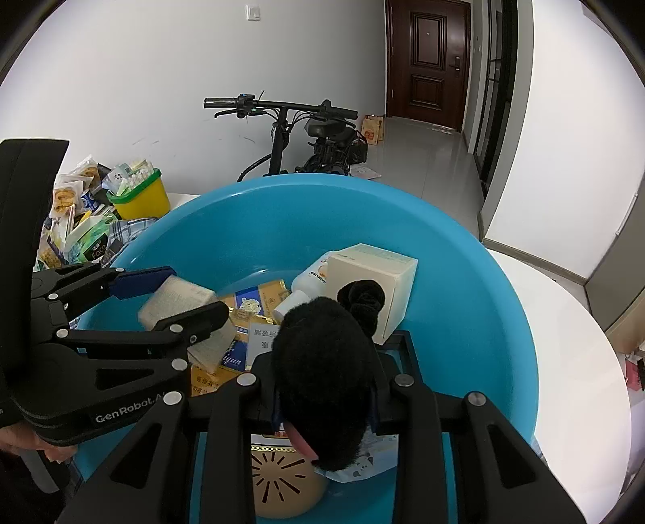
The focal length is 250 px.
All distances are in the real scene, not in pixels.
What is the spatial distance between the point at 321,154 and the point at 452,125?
10.276ft

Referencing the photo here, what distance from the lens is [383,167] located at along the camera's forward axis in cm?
203.3

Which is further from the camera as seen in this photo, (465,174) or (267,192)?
(465,174)

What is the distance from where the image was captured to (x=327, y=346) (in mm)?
78

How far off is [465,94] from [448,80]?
0.31m

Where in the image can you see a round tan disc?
(281, 484)

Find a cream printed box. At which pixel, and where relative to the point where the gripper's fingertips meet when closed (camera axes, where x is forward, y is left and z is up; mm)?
[177,298], offset (20, 100, 16)

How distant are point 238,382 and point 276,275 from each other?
0.670 feet

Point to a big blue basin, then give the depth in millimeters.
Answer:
[464,302], 158 millimeters

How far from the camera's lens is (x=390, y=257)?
0.661ft

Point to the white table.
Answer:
(564, 343)

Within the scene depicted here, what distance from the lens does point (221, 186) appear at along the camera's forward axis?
39.13 inches

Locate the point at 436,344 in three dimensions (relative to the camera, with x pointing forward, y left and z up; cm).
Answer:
(17.6, -9.1, -5.9)

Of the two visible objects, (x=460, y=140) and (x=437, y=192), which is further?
(x=460, y=140)

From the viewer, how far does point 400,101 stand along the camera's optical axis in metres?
3.03

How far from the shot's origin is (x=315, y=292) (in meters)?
0.22

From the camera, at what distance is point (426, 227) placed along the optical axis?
189 mm

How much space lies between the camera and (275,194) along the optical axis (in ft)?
0.79

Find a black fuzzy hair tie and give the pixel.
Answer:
[323,363]

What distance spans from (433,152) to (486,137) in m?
0.68

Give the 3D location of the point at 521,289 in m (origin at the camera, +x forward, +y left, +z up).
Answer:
(0.251, -0.269, -0.027)

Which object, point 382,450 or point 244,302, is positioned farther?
point 244,302
